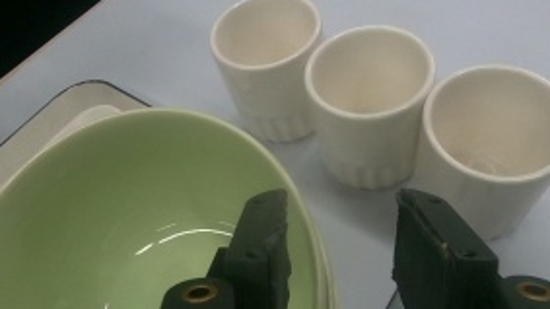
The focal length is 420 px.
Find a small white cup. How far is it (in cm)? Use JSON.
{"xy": [267, 34], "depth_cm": 25.4}
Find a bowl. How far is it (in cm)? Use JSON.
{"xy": [105, 224], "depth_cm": 17.1}
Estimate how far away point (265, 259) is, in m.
0.07
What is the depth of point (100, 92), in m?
0.30
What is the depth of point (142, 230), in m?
0.18
